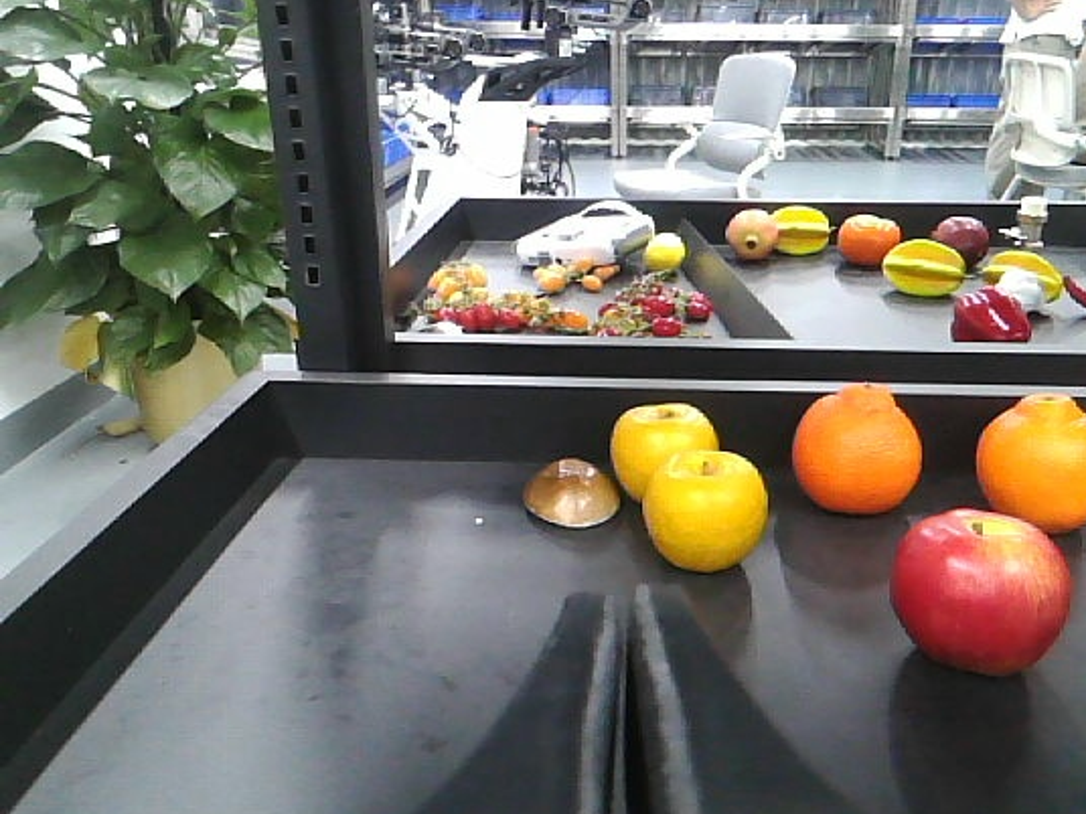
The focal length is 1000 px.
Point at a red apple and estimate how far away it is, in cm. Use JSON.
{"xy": [979, 576], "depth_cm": 53.8}
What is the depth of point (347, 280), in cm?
82.7
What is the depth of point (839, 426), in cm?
73.0
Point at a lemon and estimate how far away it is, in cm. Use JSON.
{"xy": [663, 252], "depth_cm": 139.5}
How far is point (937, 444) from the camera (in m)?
0.818
